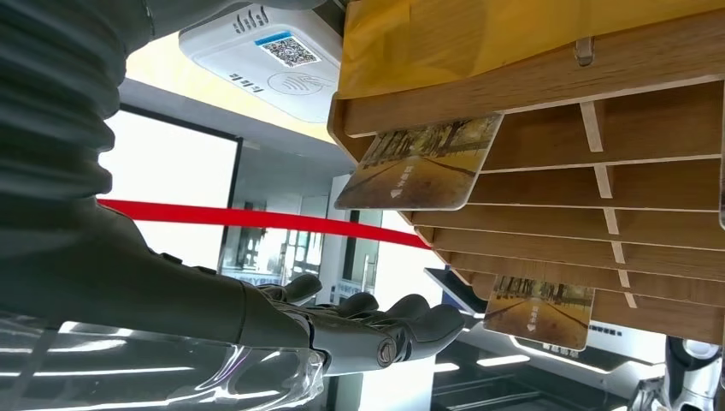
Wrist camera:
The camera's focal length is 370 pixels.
1. What's the distance to the card at [537, 310] from the camera position?
Around 7.9 inches.
2. How wide is the card at [537, 310] where the fingers would close on it?
Roughly 1.3 inches.
